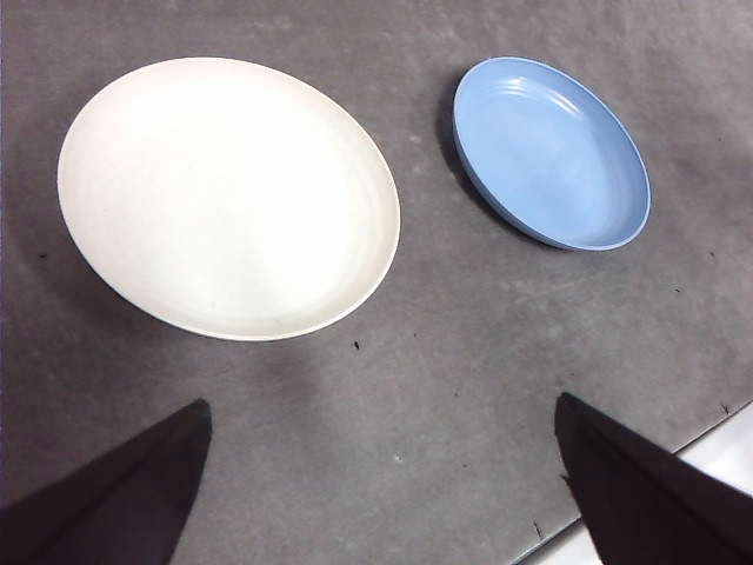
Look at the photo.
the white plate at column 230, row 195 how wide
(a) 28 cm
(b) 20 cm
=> b
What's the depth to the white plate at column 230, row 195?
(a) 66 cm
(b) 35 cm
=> b
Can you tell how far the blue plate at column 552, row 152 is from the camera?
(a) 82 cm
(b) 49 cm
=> b
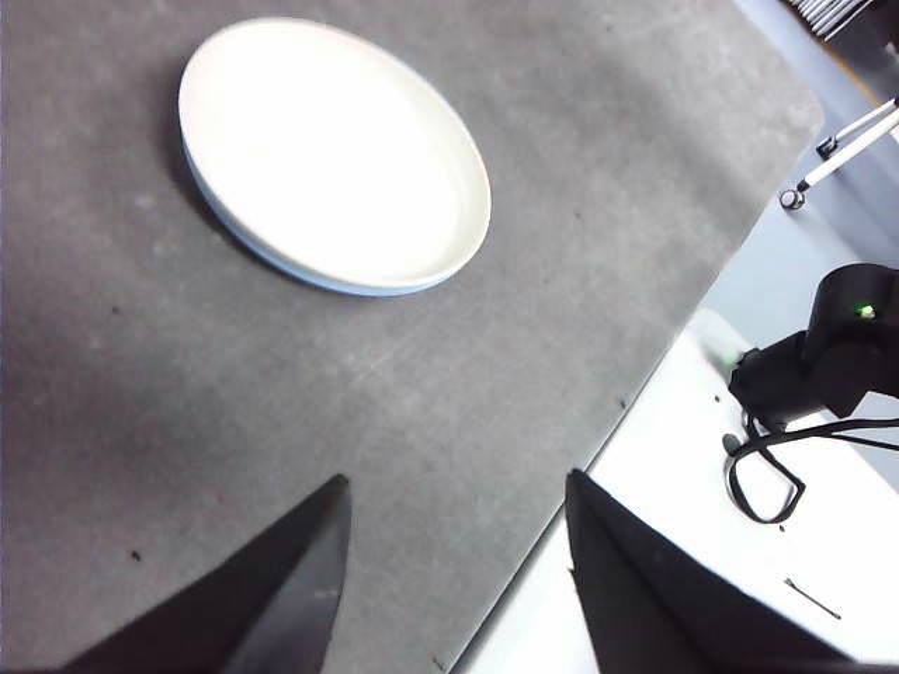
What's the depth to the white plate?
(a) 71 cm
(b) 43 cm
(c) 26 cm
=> b
